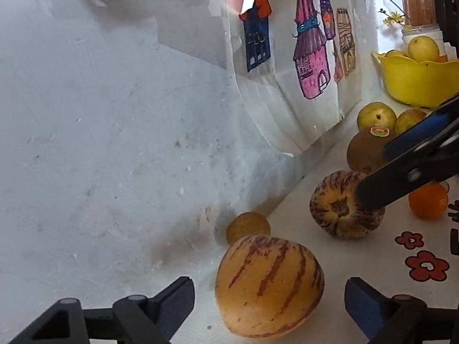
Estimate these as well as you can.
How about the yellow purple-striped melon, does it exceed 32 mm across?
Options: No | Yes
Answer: Yes
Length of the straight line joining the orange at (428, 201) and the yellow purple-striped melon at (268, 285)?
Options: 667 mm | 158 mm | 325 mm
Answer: 158 mm
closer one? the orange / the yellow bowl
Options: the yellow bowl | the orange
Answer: the orange
